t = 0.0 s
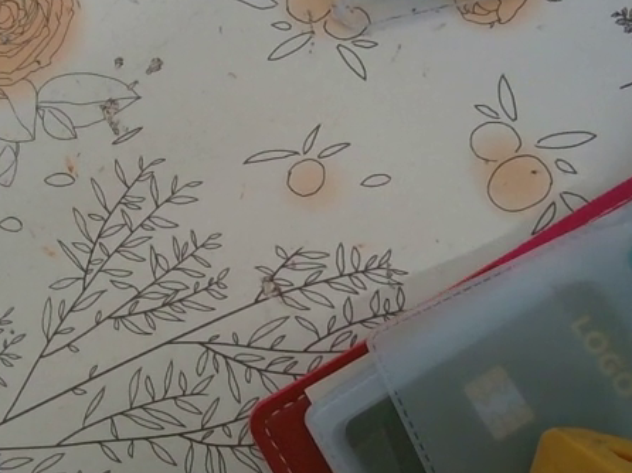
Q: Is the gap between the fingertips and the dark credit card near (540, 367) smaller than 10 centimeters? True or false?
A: true
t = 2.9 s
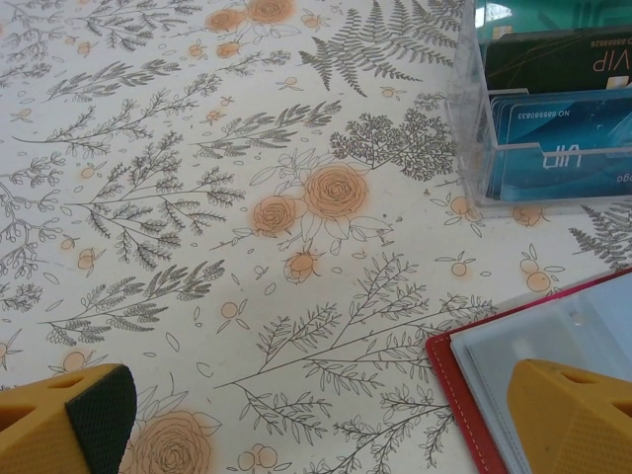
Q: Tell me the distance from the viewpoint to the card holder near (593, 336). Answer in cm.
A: 19.0 centimeters
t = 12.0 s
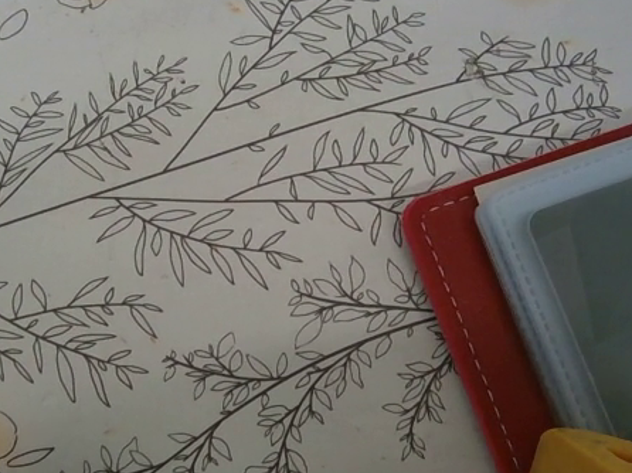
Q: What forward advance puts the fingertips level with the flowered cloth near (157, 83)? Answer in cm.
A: 5.1 centimeters
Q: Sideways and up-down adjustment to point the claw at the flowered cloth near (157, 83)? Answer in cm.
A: 2.2 centimeters to the left and 5.4 centimeters up
